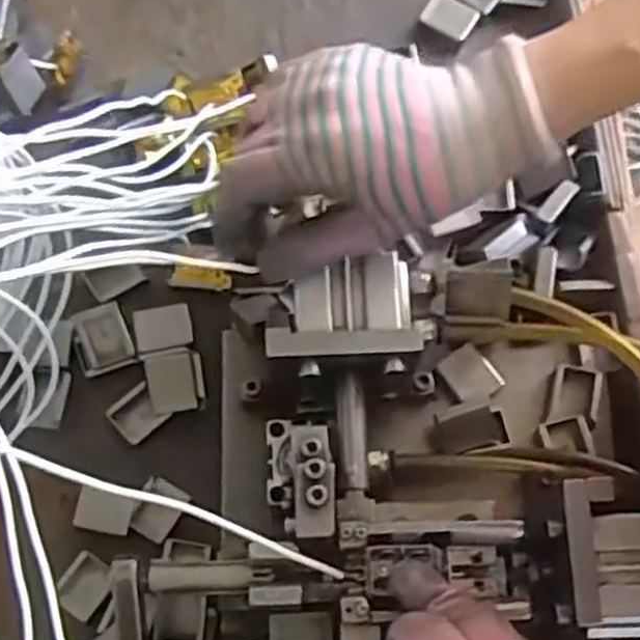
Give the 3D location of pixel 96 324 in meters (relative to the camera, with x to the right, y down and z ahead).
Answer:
(-0.130, 0.006, 0.479)

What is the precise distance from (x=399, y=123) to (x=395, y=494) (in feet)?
0.620

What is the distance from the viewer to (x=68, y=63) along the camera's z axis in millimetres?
536

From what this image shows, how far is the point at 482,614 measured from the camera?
0.319 m

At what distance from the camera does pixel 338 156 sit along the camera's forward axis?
1.179 feet

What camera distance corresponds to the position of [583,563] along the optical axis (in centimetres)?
37.1

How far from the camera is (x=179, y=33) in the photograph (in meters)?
0.574

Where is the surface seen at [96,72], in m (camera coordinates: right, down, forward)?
(-0.142, -0.150, 0.550)

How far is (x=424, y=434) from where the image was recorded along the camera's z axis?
47.3cm

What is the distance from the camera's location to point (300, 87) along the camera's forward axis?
383 mm

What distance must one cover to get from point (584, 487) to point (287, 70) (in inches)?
9.40

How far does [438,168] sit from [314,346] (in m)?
0.095

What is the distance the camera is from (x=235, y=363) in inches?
18.42

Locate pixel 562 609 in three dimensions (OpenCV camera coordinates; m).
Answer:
(0.115, 0.138, 0.366)

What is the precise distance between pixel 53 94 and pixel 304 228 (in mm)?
239

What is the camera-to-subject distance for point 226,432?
1.495 ft
